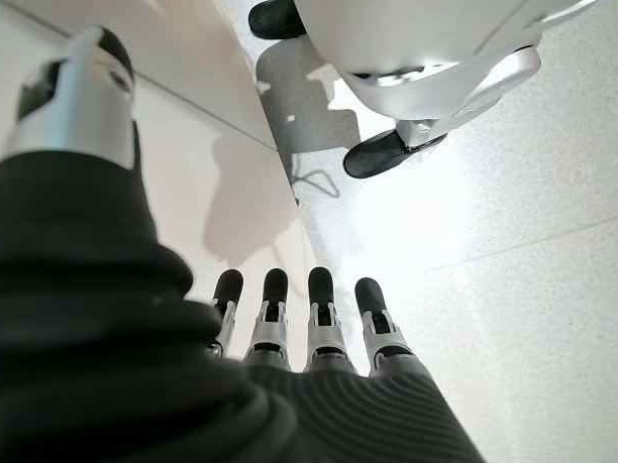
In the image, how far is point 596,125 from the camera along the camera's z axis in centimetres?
51.7

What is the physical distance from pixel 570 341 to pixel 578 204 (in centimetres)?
22.8

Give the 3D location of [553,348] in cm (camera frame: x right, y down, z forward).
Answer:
(40.7, 19.3, 58.0)

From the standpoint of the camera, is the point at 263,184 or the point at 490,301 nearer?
the point at 263,184

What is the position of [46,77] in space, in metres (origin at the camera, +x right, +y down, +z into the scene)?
(-0.051, -0.030, 0.059)

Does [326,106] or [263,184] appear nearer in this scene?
[263,184]

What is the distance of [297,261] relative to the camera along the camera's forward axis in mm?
401

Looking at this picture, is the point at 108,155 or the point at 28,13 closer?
the point at 108,155

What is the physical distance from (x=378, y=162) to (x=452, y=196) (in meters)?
0.142

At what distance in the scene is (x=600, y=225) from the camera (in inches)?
21.29

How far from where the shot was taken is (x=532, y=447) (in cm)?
60.7

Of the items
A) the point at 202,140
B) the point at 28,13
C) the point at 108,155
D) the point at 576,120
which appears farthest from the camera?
the point at 576,120

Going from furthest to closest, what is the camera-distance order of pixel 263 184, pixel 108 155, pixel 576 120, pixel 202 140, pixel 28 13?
pixel 576 120 → pixel 263 184 → pixel 202 140 → pixel 28 13 → pixel 108 155

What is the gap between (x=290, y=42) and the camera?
0.546 m

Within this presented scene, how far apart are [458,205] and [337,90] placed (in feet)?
0.937

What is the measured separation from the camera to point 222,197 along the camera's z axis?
236 mm

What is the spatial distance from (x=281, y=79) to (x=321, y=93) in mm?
77

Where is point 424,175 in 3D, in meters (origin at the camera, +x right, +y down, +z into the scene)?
(0.197, -0.098, 0.553)

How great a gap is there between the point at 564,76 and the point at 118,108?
0.652 meters

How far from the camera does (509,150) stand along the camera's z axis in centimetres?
53.4

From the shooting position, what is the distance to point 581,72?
0.506 metres

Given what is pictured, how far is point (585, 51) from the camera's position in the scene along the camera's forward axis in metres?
0.501
